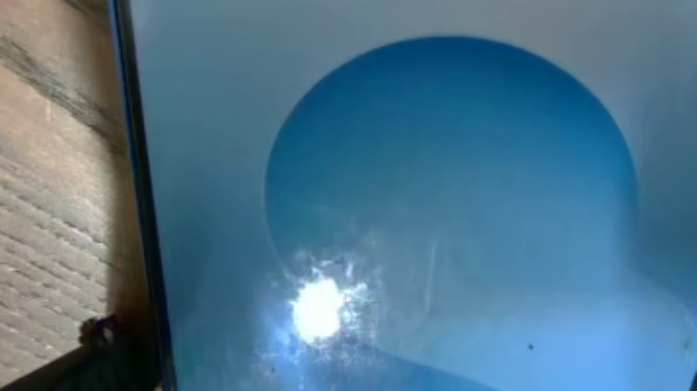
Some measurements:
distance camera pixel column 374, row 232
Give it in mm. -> About 79 mm.
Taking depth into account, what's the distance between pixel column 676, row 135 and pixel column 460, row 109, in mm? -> About 25 mm.
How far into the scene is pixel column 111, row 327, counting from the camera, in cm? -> About 10.1 cm.
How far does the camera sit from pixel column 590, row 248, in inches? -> About 3.0 in.
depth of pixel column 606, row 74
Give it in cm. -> About 6.4 cm.
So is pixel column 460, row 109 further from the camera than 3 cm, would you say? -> Yes.
